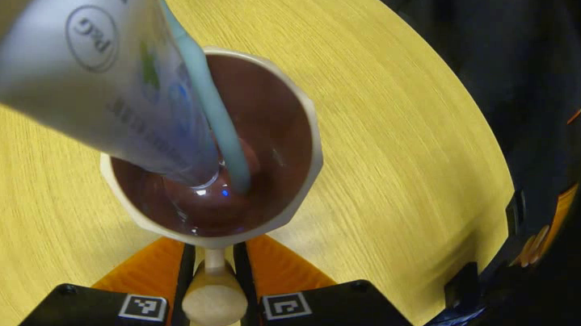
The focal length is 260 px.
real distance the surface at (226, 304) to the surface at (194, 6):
0.33 meters
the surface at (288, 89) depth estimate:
0.10 meters
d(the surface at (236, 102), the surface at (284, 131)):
0.03 meters
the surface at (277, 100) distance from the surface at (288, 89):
0.01 meters
